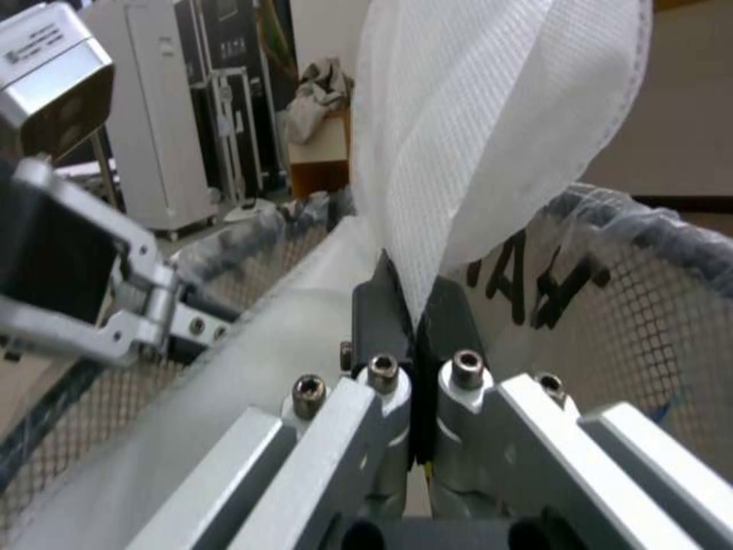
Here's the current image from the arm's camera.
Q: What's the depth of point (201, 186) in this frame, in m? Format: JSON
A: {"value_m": 2.4}
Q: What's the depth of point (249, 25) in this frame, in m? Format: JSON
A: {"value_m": 2.9}
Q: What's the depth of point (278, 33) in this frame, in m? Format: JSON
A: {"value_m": 2.9}
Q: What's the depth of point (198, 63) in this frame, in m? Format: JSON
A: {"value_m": 3.2}
